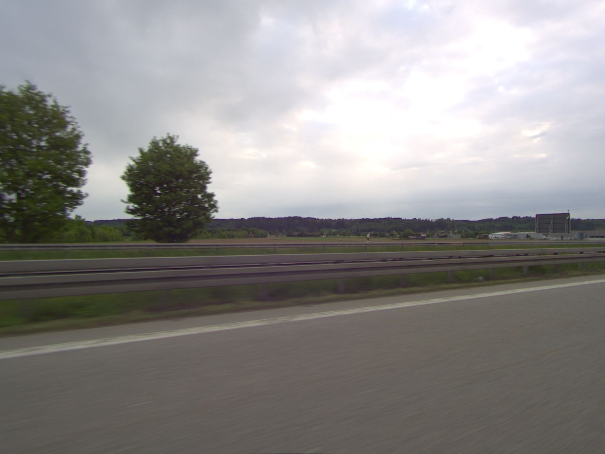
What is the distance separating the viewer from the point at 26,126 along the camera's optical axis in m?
21.0

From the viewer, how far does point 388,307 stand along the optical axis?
6972 mm

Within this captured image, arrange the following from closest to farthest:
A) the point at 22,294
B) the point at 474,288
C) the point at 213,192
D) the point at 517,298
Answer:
the point at 22,294, the point at 517,298, the point at 474,288, the point at 213,192

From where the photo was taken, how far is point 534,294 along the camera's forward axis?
896 centimetres

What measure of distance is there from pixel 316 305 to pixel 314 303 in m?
0.13

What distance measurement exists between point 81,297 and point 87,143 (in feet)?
76.9

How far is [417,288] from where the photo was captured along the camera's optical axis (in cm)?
906

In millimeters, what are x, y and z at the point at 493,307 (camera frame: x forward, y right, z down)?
(7362, 3738, 1505)

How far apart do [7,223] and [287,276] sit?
23634 millimetres

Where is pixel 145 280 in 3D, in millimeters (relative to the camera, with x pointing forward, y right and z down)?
(6170, -2628, 863)

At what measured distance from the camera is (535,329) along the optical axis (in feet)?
18.8

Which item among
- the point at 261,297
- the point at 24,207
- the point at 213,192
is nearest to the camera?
the point at 261,297

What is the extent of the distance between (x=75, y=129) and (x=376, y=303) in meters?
25.5

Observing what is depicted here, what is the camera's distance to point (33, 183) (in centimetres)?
2172

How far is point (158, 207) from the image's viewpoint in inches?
998

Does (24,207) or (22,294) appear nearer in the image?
(22,294)

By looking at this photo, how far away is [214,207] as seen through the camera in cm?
2811

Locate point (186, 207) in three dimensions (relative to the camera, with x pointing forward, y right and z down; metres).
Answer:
(25.74, -8.04, -1.33)

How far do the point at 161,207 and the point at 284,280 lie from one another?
20485 millimetres

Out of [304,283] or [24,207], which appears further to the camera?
[24,207]

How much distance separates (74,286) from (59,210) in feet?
72.6

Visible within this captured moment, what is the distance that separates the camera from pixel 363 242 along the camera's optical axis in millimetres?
28864

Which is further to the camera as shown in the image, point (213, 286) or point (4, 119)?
point (4, 119)
